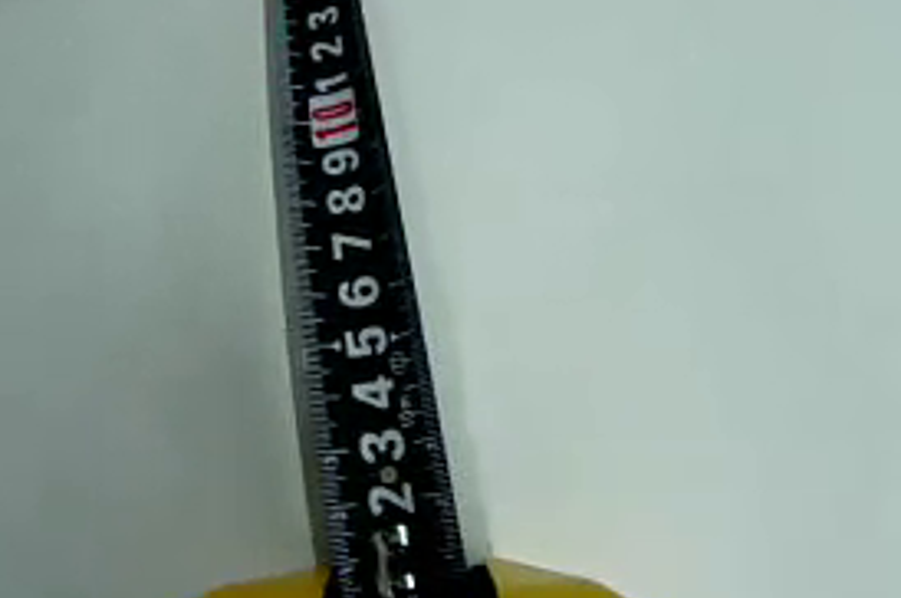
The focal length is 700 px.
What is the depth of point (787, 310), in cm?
14.5
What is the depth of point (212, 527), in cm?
13.1
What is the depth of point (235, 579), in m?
0.13
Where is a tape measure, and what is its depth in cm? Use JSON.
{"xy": [366, 389], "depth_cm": 12.6}
